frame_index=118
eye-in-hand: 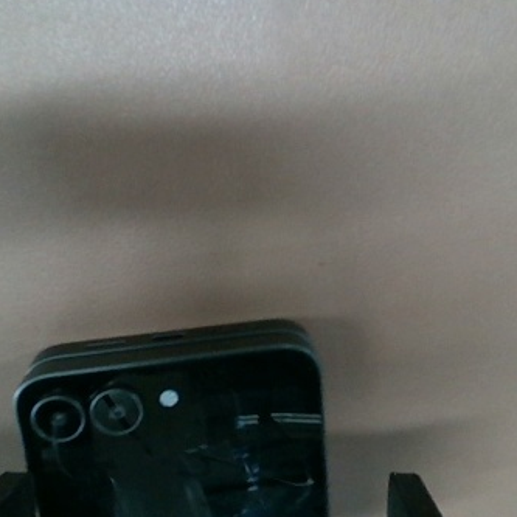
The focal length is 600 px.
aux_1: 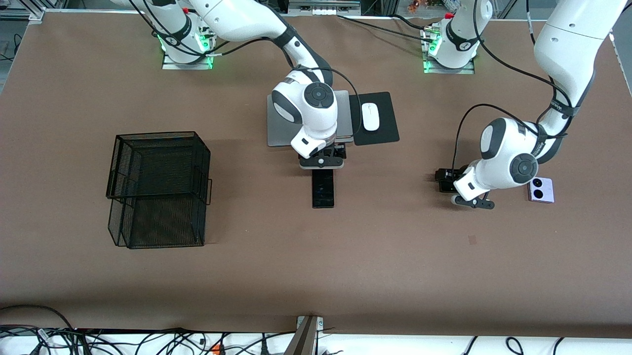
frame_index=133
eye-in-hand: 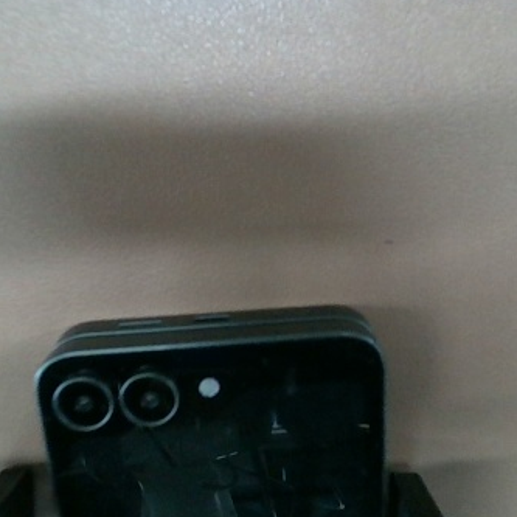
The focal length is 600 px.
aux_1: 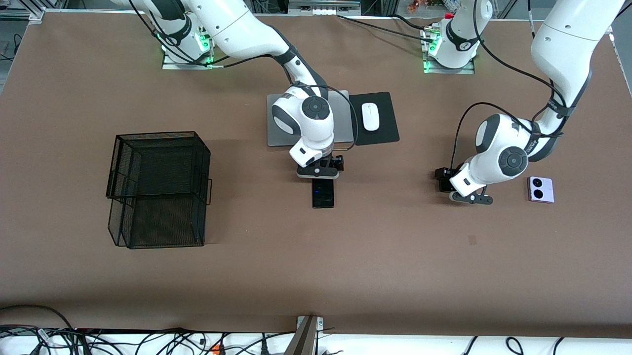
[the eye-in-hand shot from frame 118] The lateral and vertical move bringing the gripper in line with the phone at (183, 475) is 1 centimeter left and 1 centimeter up.
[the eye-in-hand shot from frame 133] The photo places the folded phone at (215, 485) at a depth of 13 centimeters.
